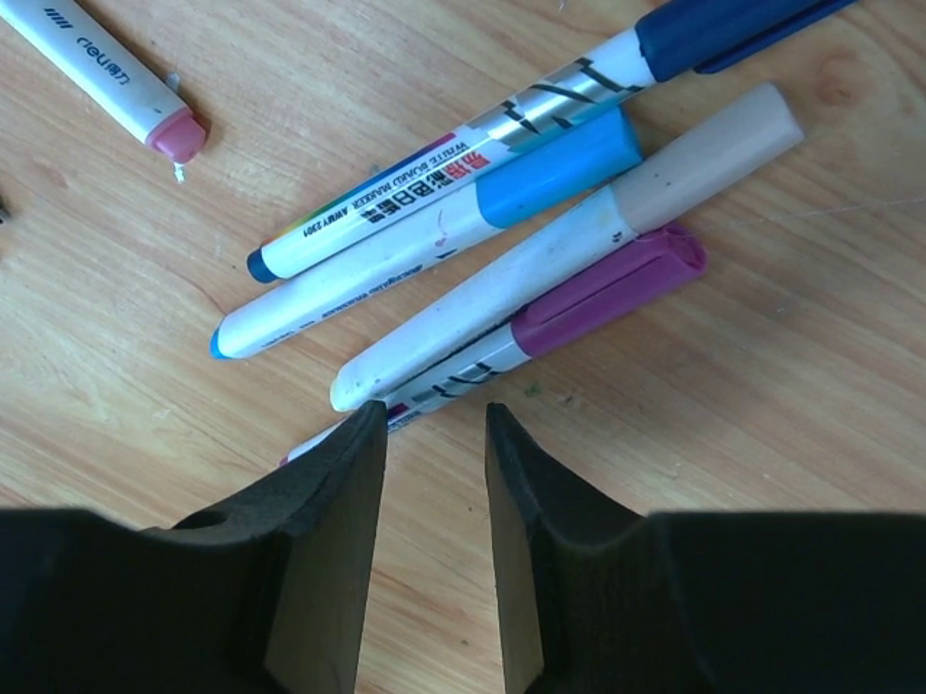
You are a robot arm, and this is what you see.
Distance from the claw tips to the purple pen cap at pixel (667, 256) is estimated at 3 inches.
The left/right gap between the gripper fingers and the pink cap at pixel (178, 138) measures 2 inches left.
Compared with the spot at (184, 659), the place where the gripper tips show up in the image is higher.
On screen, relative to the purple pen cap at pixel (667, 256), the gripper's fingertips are lower.
